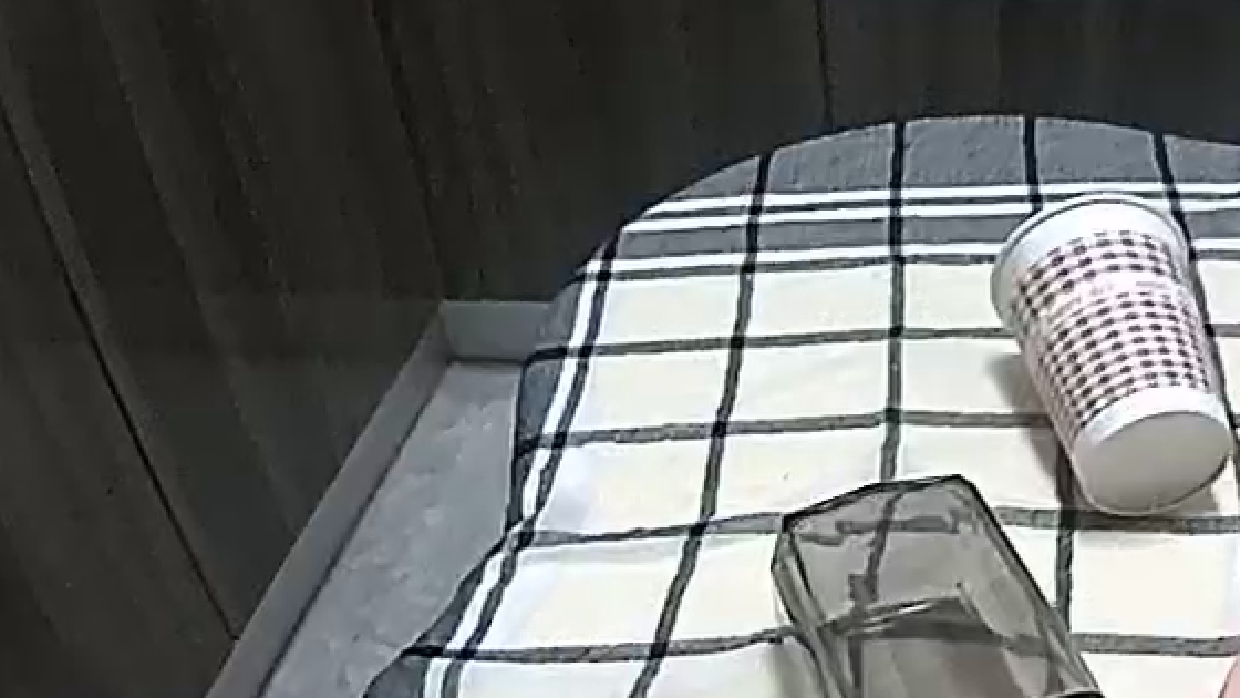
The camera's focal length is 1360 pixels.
If a hook dragged the dotted paper cup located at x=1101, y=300 horizontally until it lined up with the picture's centre, would it move left or right?
Left
Panning which way, left or right, would bring the dotted paper cup through the centre of the view before it exits?
Right
